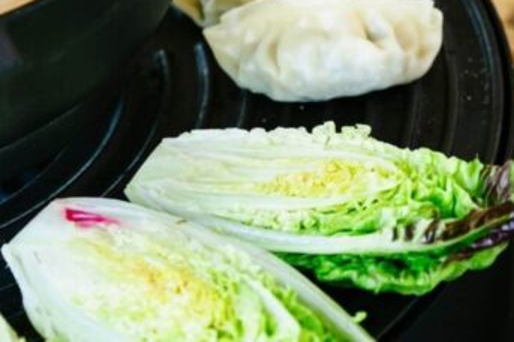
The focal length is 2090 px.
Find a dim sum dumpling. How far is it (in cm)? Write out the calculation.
Location: (328, 42)
Opposite edges: (212, 48), (439, 36)
Apparent size = √((439 - 212)² + (48 - 36)²) = 227 px
Actual size ≈ 8.3 cm
Distance from the camera = focal length × actual size / apparent size = 2090 × 8.3 / 227 = 76.4 cm
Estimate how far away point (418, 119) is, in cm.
75.3
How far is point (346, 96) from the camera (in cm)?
76.4
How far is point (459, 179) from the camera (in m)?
0.686
